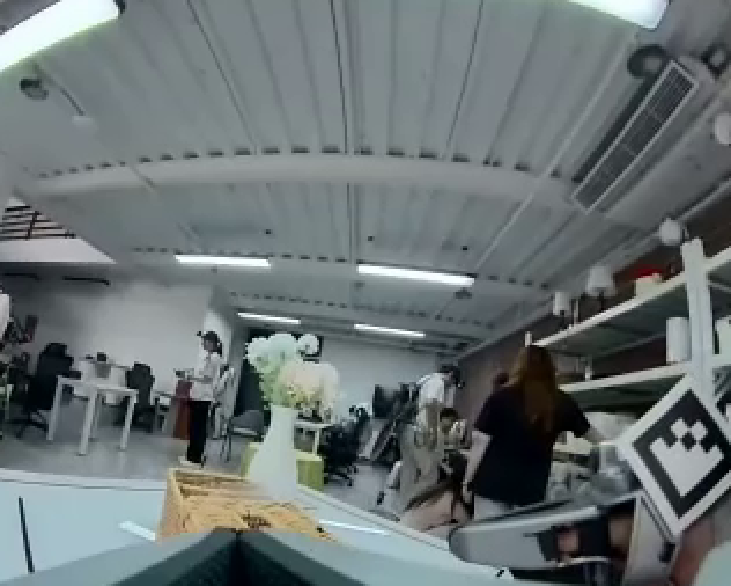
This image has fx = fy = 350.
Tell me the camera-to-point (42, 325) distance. about 12.2 ft
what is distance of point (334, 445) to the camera about 16.2 ft
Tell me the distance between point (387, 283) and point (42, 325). about 17.0 ft
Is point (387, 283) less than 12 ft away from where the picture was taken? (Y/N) N
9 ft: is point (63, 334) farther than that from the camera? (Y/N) Y
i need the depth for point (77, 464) about 7.0 ft
